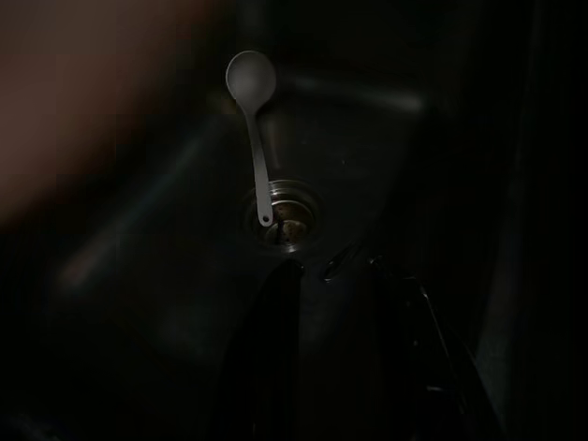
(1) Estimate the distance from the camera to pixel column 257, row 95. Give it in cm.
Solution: About 51.7 cm.
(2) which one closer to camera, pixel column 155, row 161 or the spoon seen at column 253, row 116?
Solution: Pixel column 155, row 161.
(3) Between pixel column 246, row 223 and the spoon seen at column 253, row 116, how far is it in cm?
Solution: About 16.9 cm.
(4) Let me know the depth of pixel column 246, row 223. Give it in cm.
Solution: About 41.9 cm.
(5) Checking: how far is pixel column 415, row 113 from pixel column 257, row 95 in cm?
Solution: About 21.1 cm.
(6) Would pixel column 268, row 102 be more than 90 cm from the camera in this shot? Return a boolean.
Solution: False
